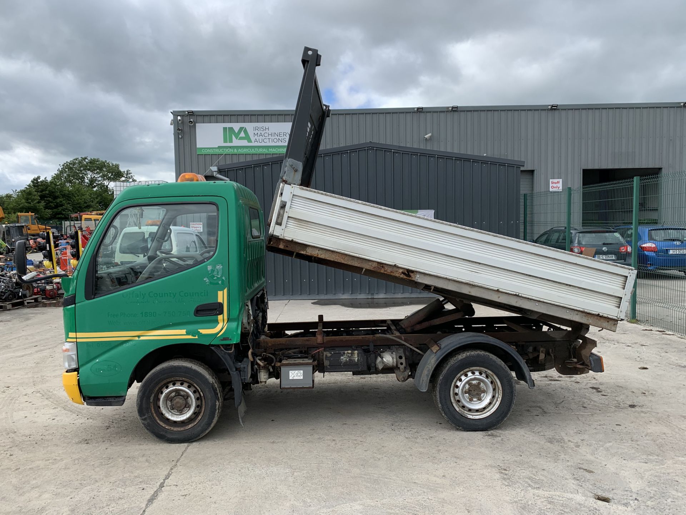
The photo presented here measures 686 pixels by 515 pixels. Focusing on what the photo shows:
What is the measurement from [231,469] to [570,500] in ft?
8.45

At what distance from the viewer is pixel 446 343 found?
4680 mm

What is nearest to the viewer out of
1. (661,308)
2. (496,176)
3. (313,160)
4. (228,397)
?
(228,397)

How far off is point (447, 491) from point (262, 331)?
282 centimetres

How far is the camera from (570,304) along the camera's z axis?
14.5 ft

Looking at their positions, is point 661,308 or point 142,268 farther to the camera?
point 661,308

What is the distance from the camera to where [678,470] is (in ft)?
12.5

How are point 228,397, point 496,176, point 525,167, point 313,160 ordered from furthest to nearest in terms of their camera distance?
point 525,167
point 496,176
point 313,160
point 228,397

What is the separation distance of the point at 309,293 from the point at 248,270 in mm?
7965

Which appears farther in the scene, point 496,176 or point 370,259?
point 496,176

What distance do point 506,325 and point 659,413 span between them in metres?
1.73

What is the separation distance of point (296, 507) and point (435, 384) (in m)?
1.86

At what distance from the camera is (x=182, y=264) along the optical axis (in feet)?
14.0

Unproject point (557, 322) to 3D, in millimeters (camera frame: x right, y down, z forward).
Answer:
(2185, 658, 4938)

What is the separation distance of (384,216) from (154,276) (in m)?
2.09

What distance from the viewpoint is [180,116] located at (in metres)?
17.9

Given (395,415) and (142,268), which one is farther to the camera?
(395,415)

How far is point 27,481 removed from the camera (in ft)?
12.7

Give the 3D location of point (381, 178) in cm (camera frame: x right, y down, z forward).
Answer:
(99, -204, 1247)

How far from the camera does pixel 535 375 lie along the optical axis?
6570 mm

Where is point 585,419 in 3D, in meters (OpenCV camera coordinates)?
(2.46, 1.64, 4.91)

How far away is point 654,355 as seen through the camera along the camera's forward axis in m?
7.18

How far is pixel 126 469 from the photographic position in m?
4.04
